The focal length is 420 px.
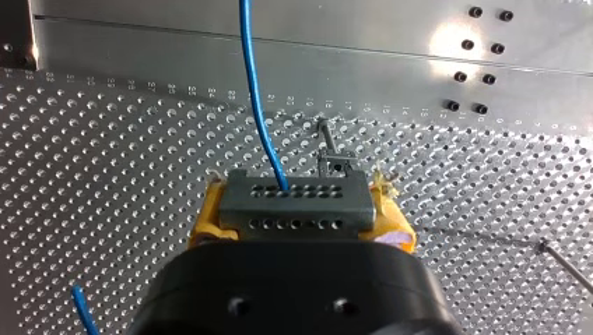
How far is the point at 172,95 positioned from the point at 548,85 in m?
0.38

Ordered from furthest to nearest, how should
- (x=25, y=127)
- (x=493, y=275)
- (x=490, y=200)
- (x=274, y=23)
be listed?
(x=493, y=275) > (x=490, y=200) > (x=25, y=127) > (x=274, y=23)

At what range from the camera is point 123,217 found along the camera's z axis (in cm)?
47.6

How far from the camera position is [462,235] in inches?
19.29

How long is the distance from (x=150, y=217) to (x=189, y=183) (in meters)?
0.06

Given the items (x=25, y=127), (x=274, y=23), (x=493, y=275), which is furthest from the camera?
(x=493, y=275)

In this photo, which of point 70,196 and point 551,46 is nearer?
point 551,46

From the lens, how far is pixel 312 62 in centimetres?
41.4

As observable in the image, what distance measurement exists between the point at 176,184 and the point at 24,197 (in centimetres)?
17.0

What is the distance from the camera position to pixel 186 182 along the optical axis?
460mm

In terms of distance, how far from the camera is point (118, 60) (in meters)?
0.41

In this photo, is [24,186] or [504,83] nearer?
[504,83]

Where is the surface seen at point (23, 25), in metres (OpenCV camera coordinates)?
(-0.258, -0.139, 0.397)

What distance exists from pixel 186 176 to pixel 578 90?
0.42m

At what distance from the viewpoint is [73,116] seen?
43.2cm

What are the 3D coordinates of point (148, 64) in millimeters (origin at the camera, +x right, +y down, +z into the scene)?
(-144, -106, 414)

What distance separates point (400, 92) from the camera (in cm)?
42.7

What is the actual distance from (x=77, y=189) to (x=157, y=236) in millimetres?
100

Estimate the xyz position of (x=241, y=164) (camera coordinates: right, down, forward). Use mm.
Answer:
(-59, -9, 456)

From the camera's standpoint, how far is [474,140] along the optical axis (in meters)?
0.45

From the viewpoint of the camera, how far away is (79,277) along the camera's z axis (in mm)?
507

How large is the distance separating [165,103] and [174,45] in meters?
0.06
